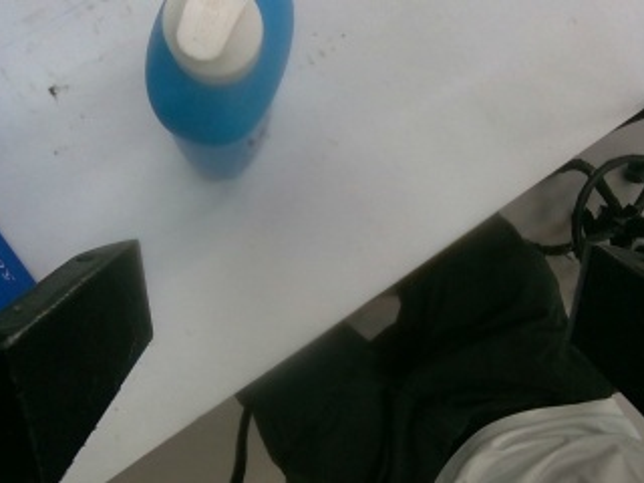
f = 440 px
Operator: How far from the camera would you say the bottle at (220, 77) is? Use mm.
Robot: 146 millimeters
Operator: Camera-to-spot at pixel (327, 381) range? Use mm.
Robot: 485 millimeters
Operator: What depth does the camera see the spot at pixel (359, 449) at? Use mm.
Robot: 469 millimeters
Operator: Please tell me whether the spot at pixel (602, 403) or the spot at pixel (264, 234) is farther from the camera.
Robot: the spot at pixel (602, 403)
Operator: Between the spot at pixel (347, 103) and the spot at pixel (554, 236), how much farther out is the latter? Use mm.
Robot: 846 millimeters
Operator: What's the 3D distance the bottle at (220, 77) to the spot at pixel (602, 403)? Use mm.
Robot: 504 millimeters
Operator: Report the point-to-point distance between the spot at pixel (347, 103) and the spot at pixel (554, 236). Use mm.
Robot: 1046 millimeters
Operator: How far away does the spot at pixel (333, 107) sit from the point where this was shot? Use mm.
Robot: 342 millimeters
